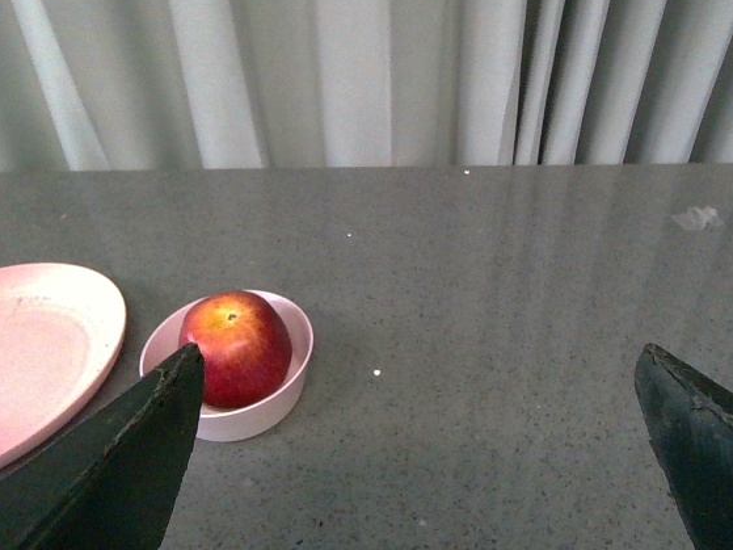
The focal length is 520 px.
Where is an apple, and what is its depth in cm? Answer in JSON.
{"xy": [235, 345], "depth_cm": 34.2}
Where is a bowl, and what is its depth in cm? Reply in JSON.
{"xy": [278, 404], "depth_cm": 35.6}
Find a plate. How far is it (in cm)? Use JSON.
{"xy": [29, 355], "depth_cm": 42.1}
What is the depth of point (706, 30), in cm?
60.5
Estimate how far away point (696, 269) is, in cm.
51.8
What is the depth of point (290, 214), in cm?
62.7
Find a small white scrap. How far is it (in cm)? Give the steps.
Pixel: (698, 217)
Opposite edges: (672, 218), (720, 218)
Size in pixels = 720 − 672 = 48 px
Actual size ≈ 5.7 cm
Distance = focal length × actual size ÷ size in pixels = 520 × 5.7 ÷ 48 = 61.8 cm
